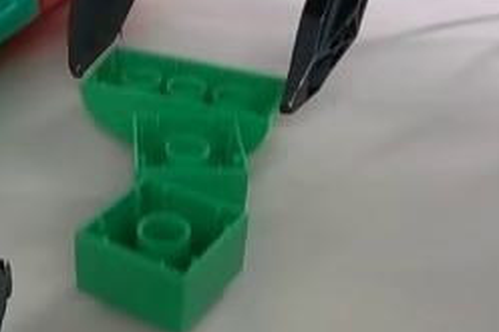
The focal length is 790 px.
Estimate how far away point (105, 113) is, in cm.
25.8
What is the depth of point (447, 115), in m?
0.29
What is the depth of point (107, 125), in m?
0.26
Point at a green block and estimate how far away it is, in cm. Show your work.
Pixel: (163, 254)
Opposite edges: (84, 227), (232, 279)
Size in the image = √((232 − 84)² + (279 − 227)²) = 157 px
Real size ≈ 3.9 cm
Depth = focal length × real size / size in the image = 790 × 3.9 / 157 = 19.6 cm
